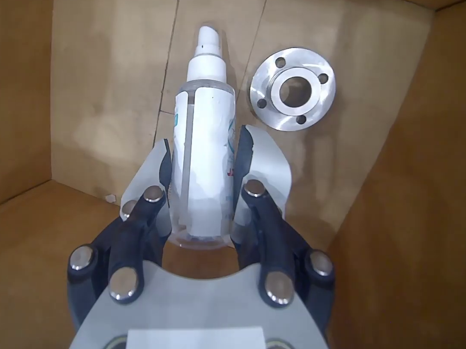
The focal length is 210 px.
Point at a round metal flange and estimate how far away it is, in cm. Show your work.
Pixel: (297, 111)
Endpoints: (272, 127), (313, 51)
Size in the image = √((313 - 272)² + (127 - 51)²) = 86 px
Real size ≈ 5.7 cm
Depth = focal length · real size / size in the image = 210 · 5.7 / 86 = 13.9 cm
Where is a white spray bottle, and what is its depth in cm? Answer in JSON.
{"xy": [201, 187], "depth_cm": 10.7}
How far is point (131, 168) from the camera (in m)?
0.201
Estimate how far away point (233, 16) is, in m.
0.144
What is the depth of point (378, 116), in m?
0.140
